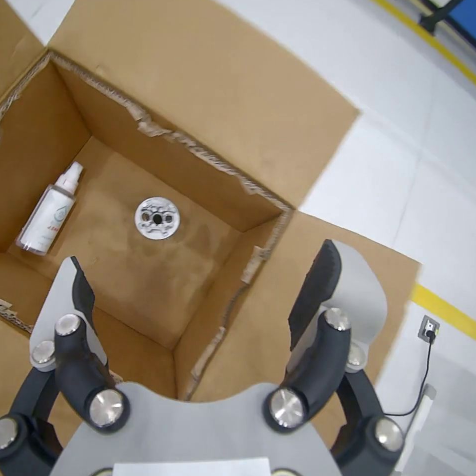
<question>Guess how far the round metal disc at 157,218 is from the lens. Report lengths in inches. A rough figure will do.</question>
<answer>~13 in.</answer>
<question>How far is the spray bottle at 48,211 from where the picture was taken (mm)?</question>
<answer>~320 mm.</answer>
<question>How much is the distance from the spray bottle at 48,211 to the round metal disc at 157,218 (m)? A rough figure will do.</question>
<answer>~0.15 m.</answer>
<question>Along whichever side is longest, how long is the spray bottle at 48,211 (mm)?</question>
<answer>~137 mm.</answer>
